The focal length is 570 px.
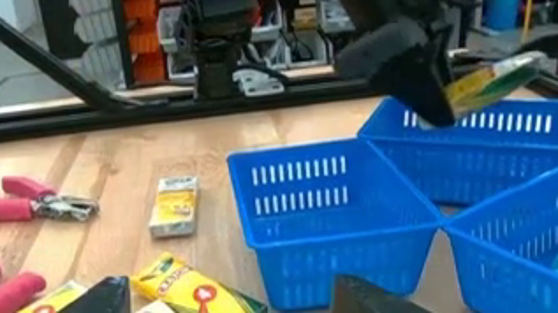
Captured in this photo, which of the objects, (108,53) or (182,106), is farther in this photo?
(108,53)

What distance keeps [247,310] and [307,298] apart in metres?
0.038

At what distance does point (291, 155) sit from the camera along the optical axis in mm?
461

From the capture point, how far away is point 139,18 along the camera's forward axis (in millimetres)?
3358

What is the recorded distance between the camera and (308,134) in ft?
2.175

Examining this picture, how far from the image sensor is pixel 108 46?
3.391 metres

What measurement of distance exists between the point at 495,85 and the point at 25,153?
52.7 centimetres

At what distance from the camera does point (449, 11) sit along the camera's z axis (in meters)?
0.468

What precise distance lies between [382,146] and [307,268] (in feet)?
0.531

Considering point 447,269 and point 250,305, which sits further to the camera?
point 447,269

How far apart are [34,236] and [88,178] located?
12.6cm

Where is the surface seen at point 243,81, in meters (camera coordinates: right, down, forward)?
(-0.051, -0.100, 0.781)

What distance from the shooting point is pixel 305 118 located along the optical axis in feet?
2.352

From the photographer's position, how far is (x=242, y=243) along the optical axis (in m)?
0.440

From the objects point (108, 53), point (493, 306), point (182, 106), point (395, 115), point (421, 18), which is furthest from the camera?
point (108, 53)

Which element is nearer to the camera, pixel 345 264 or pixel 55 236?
pixel 345 264

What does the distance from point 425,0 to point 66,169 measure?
40.4 cm

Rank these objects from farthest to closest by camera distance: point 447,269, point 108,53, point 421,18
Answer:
point 108,53, point 421,18, point 447,269

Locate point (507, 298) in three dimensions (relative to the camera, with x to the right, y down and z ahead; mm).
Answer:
(120, 76, 321)

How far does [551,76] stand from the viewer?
74.2cm

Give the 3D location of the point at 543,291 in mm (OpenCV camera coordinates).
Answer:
(127, 67, 299)

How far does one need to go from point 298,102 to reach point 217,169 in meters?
0.226

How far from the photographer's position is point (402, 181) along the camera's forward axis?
0.387 meters
